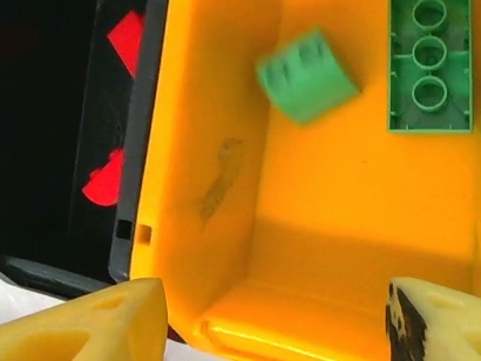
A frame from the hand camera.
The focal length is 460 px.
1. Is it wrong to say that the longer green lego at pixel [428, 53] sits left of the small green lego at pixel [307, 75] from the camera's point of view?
Yes
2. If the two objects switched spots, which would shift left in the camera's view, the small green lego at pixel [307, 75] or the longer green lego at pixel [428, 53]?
The longer green lego
